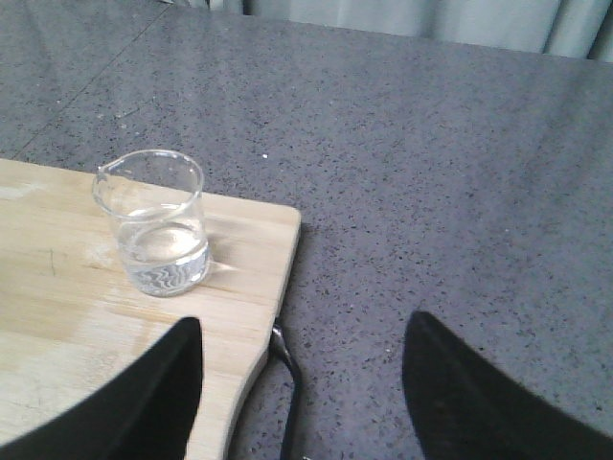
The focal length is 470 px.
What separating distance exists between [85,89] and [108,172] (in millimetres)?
236

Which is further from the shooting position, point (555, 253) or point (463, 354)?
point (555, 253)

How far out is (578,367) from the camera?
248 millimetres

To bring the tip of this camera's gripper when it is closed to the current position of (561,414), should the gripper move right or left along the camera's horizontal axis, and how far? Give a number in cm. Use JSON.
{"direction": "right", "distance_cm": 3.8}

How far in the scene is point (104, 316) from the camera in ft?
0.761

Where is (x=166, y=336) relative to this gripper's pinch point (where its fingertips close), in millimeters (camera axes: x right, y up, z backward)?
(-31, 7, 18)

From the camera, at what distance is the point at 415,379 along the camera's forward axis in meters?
0.107

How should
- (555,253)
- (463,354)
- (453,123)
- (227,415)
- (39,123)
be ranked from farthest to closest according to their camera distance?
(453,123), (39,123), (555,253), (227,415), (463,354)

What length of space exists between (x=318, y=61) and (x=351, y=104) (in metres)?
0.085

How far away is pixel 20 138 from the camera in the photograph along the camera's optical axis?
35.9 cm

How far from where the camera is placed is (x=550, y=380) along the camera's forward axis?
242mm

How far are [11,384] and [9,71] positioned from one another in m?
0.336

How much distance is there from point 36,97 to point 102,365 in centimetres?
28.7

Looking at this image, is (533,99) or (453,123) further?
(533,99)

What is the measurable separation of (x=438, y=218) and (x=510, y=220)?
51mm

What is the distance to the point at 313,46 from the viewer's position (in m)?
0.505

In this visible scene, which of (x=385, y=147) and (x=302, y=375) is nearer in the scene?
(x=302, y=375)

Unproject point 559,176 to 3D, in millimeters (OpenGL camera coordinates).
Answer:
(193, 33, -365)

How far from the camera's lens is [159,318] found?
23.3cm

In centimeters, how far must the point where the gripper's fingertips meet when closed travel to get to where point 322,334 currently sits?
13.9

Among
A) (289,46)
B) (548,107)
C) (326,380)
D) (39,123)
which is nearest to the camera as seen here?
(326,380)

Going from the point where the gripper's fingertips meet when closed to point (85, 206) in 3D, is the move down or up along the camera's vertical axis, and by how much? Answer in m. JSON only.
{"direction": "up", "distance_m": 0.040}

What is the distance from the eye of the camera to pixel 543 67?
499 mm

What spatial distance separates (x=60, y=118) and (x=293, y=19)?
0.301 m

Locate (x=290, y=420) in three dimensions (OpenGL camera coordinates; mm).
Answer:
(-9, -89, -210)

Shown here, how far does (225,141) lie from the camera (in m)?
0.373

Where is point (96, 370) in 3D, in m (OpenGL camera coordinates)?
(-0.096, -0.067, -0.212)
